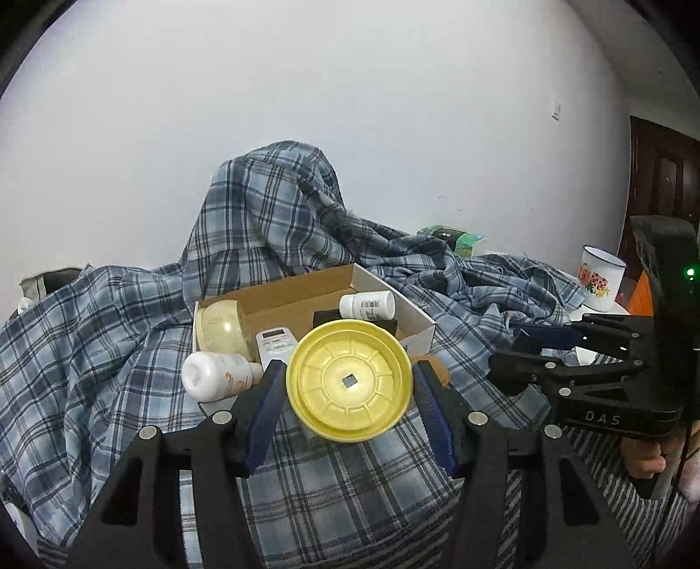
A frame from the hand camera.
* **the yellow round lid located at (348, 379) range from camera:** 0.12 m.
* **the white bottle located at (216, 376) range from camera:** 0.17 m.
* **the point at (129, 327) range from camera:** 0.28 m.
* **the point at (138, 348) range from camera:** 0.26 m.
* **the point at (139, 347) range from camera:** 0.26 m.
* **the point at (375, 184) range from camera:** 0.54 m.
